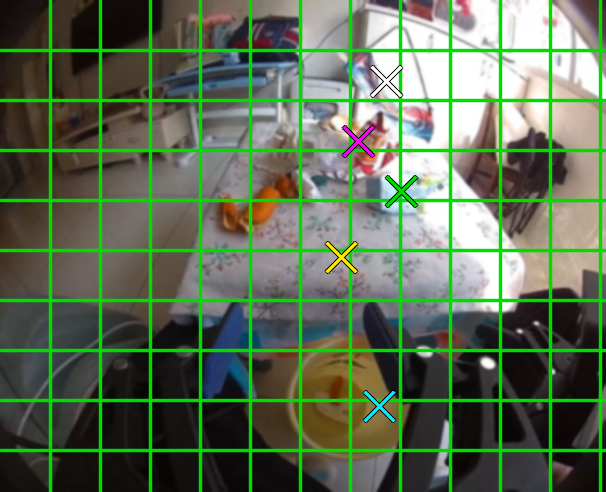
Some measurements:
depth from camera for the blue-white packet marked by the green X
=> About 0.302 m.
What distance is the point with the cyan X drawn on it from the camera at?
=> About 0.409 m.
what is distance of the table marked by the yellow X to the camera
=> About 0.254 m.
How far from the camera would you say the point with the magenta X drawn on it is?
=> About 0.317 m.
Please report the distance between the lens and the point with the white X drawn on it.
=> About 0.994 m.
